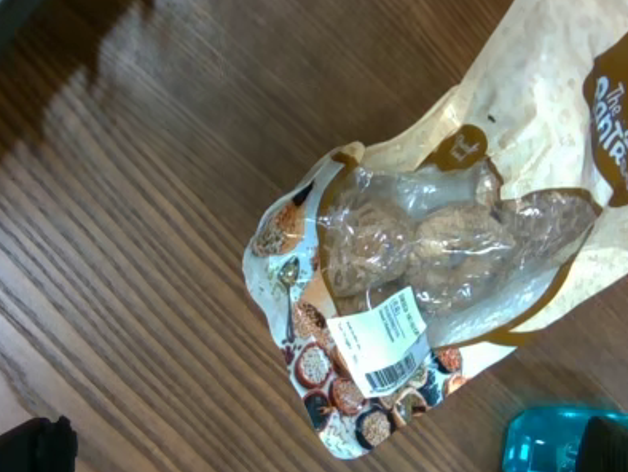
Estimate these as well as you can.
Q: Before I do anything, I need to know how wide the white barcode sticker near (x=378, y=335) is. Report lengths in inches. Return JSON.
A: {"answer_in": 1.4}
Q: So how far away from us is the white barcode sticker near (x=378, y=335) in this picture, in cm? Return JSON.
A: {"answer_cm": 21.6}
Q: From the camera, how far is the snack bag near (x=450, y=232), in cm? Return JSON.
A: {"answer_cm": 20.9}
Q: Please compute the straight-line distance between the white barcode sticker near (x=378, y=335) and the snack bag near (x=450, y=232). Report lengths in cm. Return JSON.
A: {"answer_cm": 5.2}
